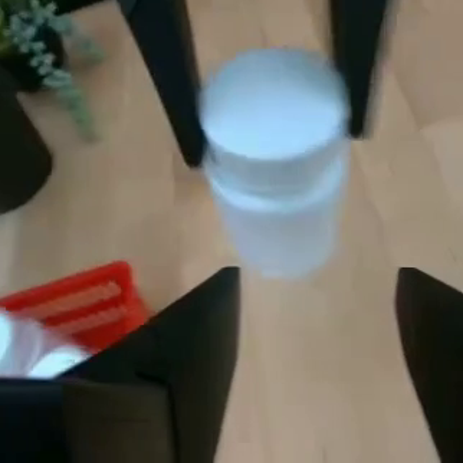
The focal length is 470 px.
Question: Planning a pinch grasp: is the white pill bottle at (x=273, y=97) narrower than the 7 cm finger gap?
Answer: yes

Question: Between the red basket at (x=88, y=305) and the white pill bottle at (x=273, y=97), which is further from where the shot was taken?
Answer: the red basket

